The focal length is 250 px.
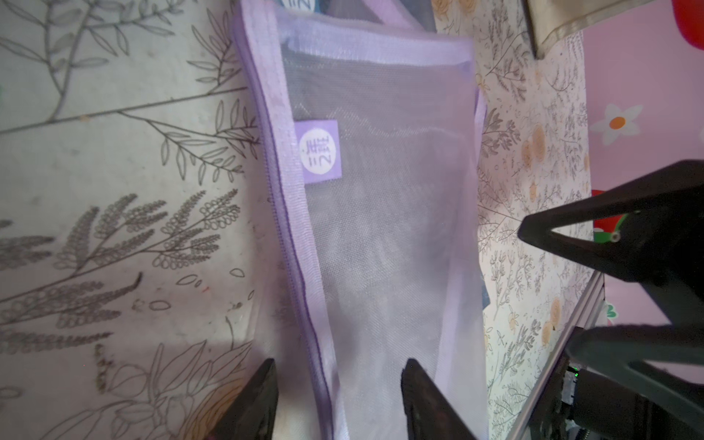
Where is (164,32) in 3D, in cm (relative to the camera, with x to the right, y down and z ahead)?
(-5.7, -5.9, 7.9)

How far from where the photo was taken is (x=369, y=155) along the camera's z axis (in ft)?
0.36

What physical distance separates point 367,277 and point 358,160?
0.165 ft

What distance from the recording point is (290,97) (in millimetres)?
94

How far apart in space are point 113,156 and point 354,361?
11.6 cm

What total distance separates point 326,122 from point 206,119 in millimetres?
43

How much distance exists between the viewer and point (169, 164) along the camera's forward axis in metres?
0.08

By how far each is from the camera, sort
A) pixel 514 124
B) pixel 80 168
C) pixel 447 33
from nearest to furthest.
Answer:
1. pixel 80 168
2. pixel 447 33
3. pixel 514 124

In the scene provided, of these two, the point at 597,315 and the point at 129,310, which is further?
the point at 597,315

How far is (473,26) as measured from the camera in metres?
0.19

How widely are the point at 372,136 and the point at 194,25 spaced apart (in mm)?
74

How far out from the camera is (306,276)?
0.304 feet

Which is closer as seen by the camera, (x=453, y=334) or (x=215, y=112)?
(x=215, y=112)

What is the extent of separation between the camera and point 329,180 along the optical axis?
3.99 inches

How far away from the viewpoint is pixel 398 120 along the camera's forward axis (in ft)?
0.40

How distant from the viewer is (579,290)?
378 mm

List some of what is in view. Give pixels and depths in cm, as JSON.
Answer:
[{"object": "pouch", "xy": [380, 228], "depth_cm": 11.7}]

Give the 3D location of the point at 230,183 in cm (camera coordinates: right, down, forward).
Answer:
(-4.1, -1.5, 9.0)
